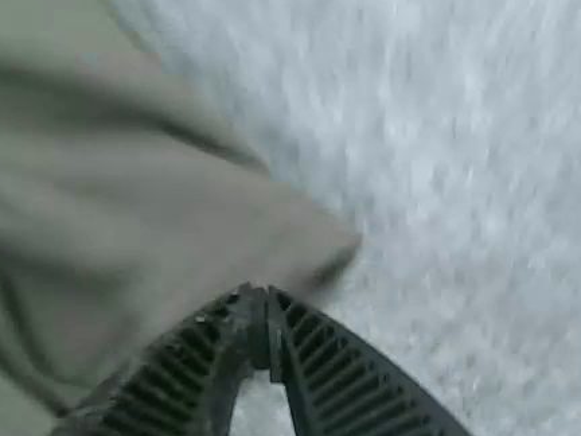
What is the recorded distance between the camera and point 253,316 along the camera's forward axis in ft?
0.416

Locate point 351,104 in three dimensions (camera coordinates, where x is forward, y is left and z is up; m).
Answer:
(0.174, -0.018, 0.033)

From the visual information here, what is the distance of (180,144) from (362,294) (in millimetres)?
75

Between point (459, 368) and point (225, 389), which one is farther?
point (459, 368)

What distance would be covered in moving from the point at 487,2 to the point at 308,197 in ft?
0.245

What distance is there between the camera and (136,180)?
15.8 centimetres

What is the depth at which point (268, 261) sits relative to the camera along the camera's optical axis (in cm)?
16.9

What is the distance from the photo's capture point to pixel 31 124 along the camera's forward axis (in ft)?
0.499

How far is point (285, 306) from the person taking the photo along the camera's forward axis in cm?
12.9

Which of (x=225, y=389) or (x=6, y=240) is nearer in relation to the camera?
(x=225, y=389)

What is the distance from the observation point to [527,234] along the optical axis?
0.195 metres

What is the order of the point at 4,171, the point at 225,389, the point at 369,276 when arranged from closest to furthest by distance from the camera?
the point at 225,389, the point at 4,171, the point at 369,276

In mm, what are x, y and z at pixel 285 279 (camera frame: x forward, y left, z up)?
(172, 1, -17)

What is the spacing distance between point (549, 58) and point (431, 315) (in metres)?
0.087

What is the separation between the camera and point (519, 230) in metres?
0.194

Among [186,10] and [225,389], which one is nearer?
[225,389]

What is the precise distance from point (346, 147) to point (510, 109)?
5.1 cm

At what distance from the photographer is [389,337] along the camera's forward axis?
198 millimetres

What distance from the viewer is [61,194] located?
15.6 centimetres

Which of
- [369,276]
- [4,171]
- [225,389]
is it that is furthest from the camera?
[369,276]

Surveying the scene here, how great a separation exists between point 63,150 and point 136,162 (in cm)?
1.8

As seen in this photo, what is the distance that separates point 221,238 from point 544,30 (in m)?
0.111

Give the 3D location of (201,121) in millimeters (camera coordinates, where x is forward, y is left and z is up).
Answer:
(157, 23, 25)
